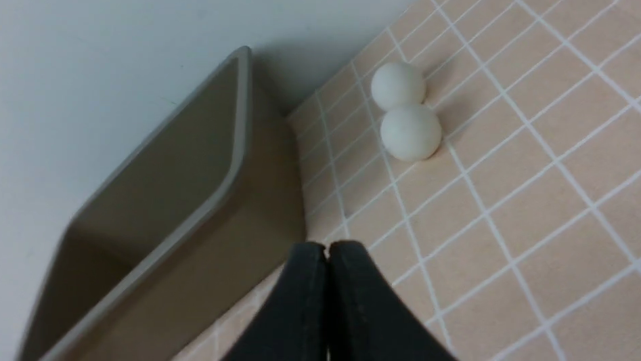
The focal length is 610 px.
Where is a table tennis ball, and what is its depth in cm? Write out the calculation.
Pixel: (398, 87)
Opposite edges: (371, 90), (422, 78)
Size in the image = √((422 - 371)² + (90 - 78)²) = 52 px
True size ≈ 3.8 cm
Depth = focal length · true size / size in the image = 610 · 3.8 / 52 = 44.6 cm
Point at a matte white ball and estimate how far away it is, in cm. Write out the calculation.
Pixel: (410, 122)
Opposite edges: (380, 132), (441, 132)
Size in the image = 441 - 380 = 61 px
True size ≈ 3.9 cm
Depth = focal length · true size / size in the image = 610 · 3.9 / 61 = 39.0 cm
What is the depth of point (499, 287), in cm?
30.8
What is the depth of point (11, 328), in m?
0.803
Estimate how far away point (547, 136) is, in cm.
34.5
